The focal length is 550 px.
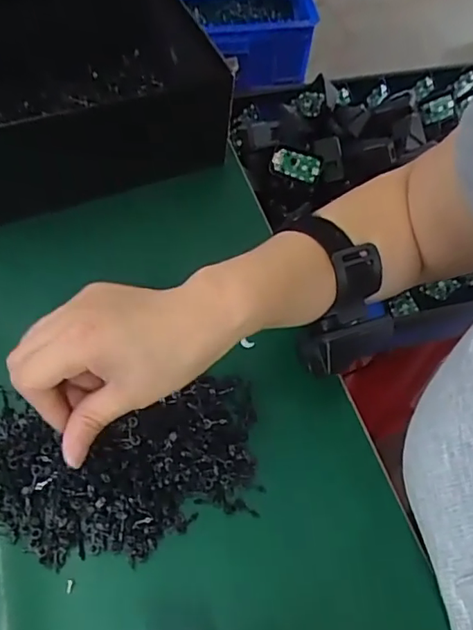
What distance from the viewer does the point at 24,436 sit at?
0.34m

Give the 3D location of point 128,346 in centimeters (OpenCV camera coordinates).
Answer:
(-5.6, 1.7, 28.3)

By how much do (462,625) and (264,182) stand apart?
63.7 cm

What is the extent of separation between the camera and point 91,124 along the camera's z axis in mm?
426

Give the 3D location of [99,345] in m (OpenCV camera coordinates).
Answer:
(-0.070, 0.016, 0.277)

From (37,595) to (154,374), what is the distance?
14.6cm

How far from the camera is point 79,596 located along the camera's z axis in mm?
298

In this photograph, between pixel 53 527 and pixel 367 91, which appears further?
pixel 367 91

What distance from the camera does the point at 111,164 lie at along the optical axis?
18.36 inches

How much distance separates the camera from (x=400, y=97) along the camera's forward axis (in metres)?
0.84

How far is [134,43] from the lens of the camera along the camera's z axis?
1.798 feet

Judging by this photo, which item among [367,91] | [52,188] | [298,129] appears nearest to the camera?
[52,188]

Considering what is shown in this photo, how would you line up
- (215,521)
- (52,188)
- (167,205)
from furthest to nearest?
(167,205)
(52,188)
(215,521)

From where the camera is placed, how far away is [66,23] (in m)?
0.52

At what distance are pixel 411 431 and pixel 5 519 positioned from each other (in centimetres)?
23.9

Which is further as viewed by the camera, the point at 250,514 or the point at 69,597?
the point at 250,514

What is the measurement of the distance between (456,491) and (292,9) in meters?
1.17

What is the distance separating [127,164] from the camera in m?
0.47

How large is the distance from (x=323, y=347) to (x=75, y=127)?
0.24 m

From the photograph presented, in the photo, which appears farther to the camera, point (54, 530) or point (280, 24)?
point (280, 24)

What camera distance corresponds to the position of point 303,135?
2.573 ft

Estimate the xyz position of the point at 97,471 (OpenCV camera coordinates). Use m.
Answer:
(-0.086, 0.097, 0.328)

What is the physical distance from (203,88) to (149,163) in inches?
2.90
